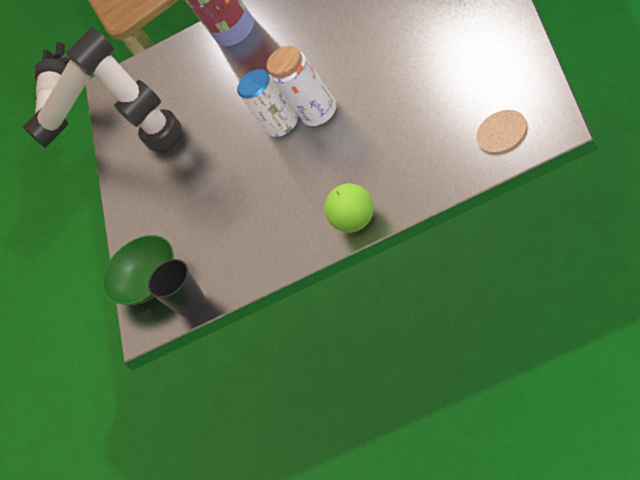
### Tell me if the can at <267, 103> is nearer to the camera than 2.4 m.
No

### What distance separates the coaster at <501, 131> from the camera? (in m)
~2.87 m

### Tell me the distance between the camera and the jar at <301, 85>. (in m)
~3.00 m

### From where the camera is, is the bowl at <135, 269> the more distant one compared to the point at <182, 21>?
No

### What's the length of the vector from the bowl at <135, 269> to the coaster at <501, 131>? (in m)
~0.71 m

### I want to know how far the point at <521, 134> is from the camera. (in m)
~2.84 m

